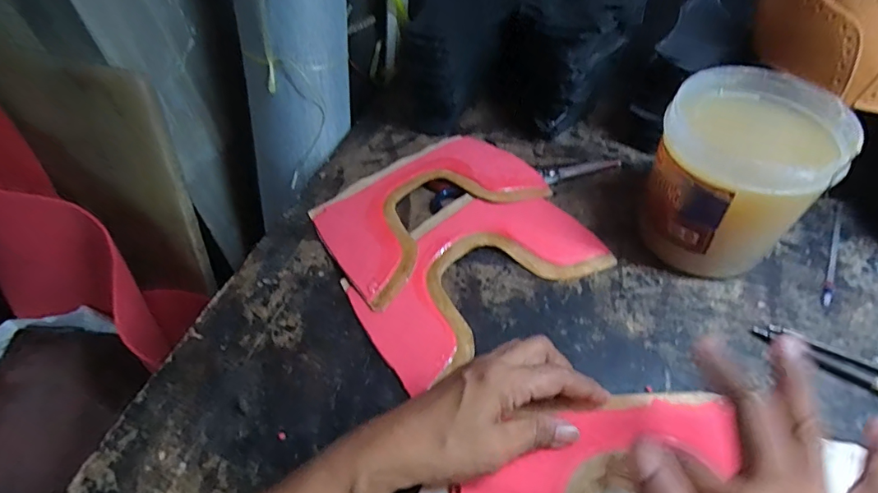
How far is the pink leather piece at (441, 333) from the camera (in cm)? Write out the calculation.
Edges: (372, 342), (566, 212)
Real span parallel to the image plane ≈ 20.6 cm
Span in pixels = √((566 − 372)² + (342 − 212)²) = 234 px
Focal length ≈ 470 px
Distance from the camera = focal length × real span / span in pixels = 470 × 20.6 / 234 = 41.4 cm
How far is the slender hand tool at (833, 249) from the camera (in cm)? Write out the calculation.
Edges: (840, 207), (824, 307)
Real span parallel to the image plane ≈ 8.9 cm
Span in pixels = √((840 − 824)² + (307 − 207)²) = 101 px
Distance from the camera = focal length × real span / span in pixels = 470 × 8.9 / 101 = 41.4 cm
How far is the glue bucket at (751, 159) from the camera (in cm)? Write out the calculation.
Edges: (655, 152), (860, 152)
Real span parallel to the image plane ≈ 16.7 cm
Span in pixels = 860 − 655 = 205 px
Distance from the camera = focal length × real span / span in pixels = 470 × 16.7 / 205 = 38.3 cm
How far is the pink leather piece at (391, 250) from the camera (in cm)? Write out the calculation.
Edges: (350, 282), (526, 163)
Real span parallel to the image plane ≈ 20.8 cm
Span in pixels = √((526 − 350)² + (282 − 163)²) = 212 px
Distance from the camera = focal length × real span / span in pixels = 470 × 20.8 / 212 = 46.1 cm
